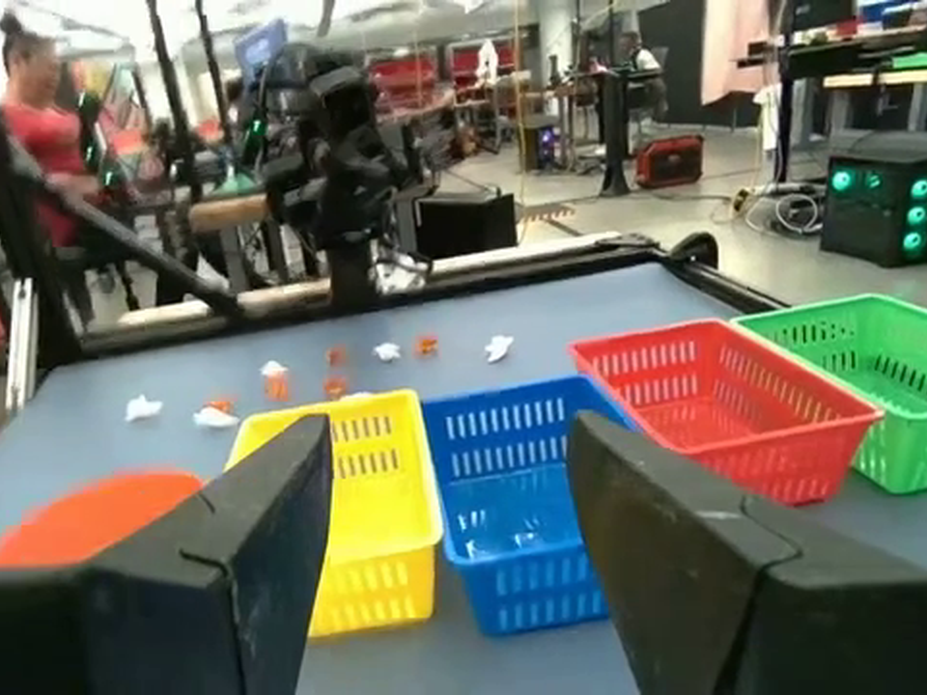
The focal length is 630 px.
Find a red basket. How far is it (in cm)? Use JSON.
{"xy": [721, 396], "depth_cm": 43.1}
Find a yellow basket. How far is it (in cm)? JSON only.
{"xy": [377, 582], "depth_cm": 28.1}
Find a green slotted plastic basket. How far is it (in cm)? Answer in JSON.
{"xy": [914, 358], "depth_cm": 40.8}
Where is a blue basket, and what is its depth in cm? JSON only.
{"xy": [497, 431], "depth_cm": 39.6}
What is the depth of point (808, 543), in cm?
6.2
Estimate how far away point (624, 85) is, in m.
4.105
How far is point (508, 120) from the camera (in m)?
4.240
